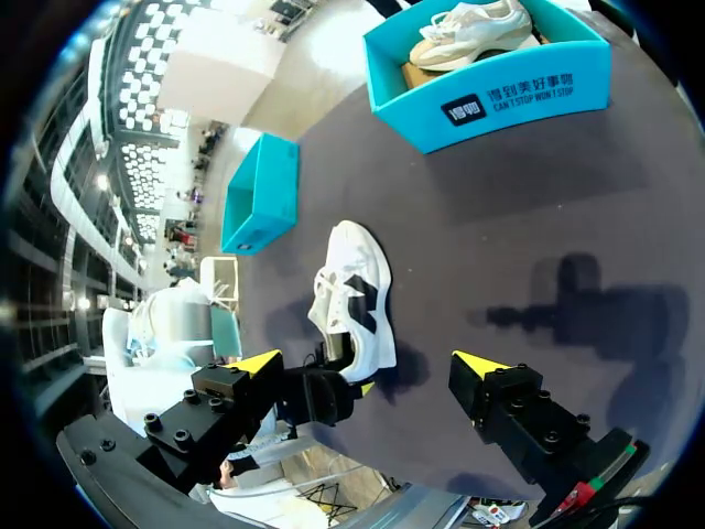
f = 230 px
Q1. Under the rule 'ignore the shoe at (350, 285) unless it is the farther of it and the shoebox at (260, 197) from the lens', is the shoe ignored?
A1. yes

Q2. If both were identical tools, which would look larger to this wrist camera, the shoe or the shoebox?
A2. the shoe

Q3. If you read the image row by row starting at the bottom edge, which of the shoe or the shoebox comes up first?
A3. the shoe

